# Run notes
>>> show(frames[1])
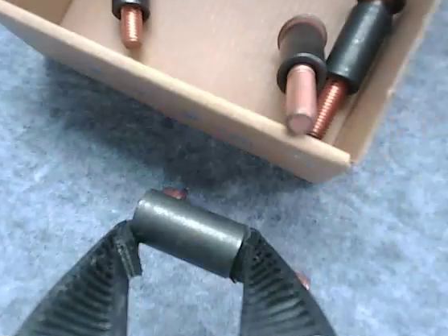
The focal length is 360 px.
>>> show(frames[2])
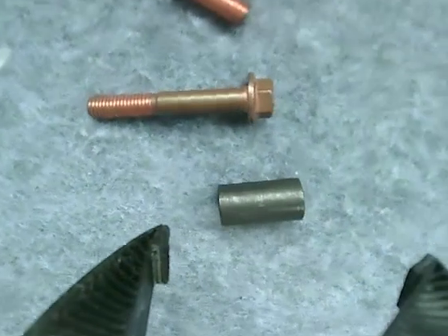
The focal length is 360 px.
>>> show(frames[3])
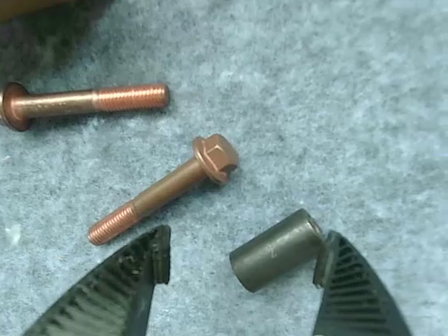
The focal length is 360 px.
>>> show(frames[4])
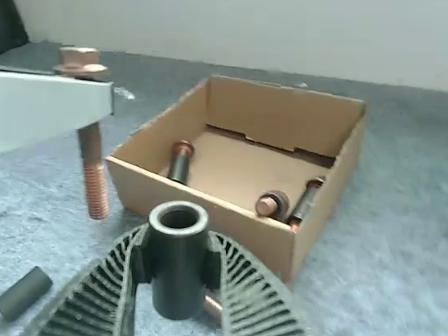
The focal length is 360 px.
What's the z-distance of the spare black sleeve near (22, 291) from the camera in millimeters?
about 236mm
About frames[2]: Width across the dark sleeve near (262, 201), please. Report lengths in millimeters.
about 17mm
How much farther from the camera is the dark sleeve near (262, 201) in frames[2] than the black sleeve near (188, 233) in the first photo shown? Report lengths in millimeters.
32mm
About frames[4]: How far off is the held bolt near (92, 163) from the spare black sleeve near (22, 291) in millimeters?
about 130mm
